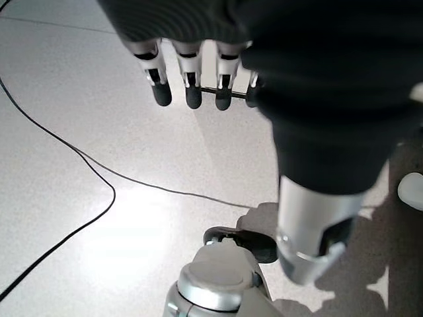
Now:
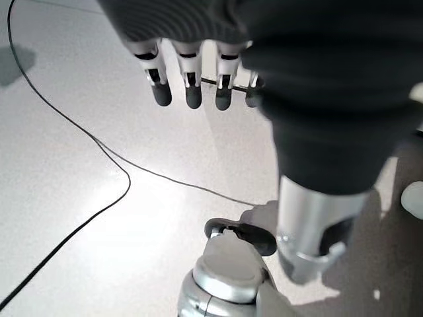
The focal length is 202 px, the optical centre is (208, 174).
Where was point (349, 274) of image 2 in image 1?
[356, 273]
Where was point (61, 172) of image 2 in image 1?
[49, 190]
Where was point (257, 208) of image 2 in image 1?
[256, 212]
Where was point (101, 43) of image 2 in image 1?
[86, 57]
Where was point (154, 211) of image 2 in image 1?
[150, 224]
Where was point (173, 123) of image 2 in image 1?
[164, 133]
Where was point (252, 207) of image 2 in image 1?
[249, 211]
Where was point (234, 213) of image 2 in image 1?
[231, 219]
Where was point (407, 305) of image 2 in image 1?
[416, 300]
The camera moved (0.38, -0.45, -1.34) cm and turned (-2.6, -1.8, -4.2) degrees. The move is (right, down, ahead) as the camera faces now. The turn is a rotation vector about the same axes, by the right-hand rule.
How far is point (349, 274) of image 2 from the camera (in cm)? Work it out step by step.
Same point in image 1: (356, 273)
Lens distortion: small
Corrected for the turn = (356, 273) rotated by (2.6, 1.8, 4.2) degrees = (355, 275)
Shift in x = 355 - 349 = 6 px, too small to triangulate
Depth by eye ≈ 51.3 cm
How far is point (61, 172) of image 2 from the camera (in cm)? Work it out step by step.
Same point in image 1: (49, 190)
Lens distortion: small
Corrected for the turn = (49, 190) rotated by (2.6, 1.8, 4.2) degrees = (59, 169)
Shift in y = 169 - 172 = -3 px, too small to triangulate
Depth by eye ≈ 57.4 cm
